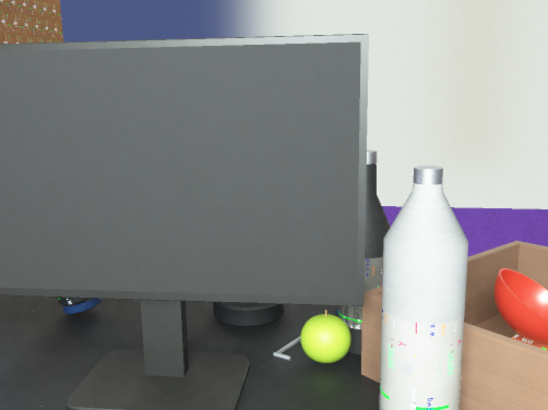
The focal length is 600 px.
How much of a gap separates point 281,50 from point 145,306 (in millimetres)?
377

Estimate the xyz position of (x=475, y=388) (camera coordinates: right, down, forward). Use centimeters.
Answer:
(23.3, 21.3, 69.6)

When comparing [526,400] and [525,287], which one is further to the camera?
[525,287]

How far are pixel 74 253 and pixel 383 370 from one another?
1.372 feet

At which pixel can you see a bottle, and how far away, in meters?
(423,322), 0.622 meters

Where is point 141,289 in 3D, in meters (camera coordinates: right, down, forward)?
(-0.174, 0.111, 0.782)

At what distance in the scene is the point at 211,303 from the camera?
1109mm

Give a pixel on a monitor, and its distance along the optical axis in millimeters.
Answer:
[163,190], 751 millimeters

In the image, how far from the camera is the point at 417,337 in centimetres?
62.6

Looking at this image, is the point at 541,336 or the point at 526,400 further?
the point at 541,336

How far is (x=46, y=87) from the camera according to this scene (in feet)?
2.430

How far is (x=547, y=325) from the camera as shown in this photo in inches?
29.54

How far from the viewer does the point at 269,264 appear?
0.756 m

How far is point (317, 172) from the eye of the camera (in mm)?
725

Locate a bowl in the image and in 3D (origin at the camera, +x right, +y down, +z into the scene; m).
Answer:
(539, 304), at (0.377, 0.142, 0.858)

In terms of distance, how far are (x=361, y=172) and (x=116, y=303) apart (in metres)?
0.605

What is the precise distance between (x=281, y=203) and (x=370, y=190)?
7.33 inches

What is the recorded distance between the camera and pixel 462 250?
617mm

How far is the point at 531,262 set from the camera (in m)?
1.035

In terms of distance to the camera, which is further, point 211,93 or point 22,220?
point 22,220
